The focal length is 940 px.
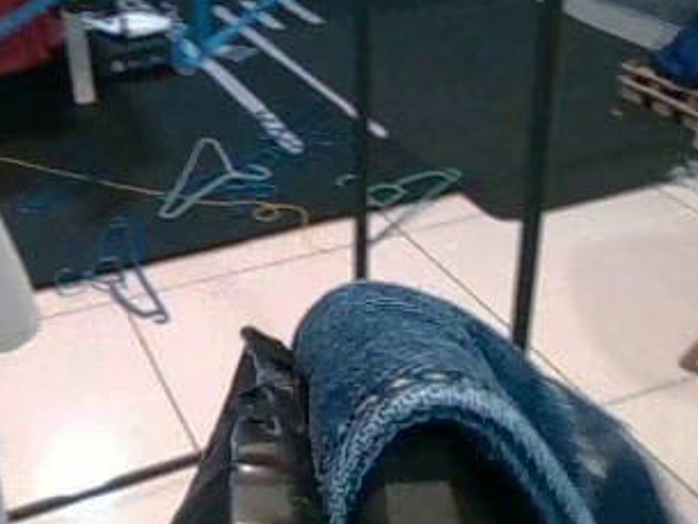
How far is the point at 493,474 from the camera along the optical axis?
0.221 ft

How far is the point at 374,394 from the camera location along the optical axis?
7.2 centimetres

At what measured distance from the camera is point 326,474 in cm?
7.1

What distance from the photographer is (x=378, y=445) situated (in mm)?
70
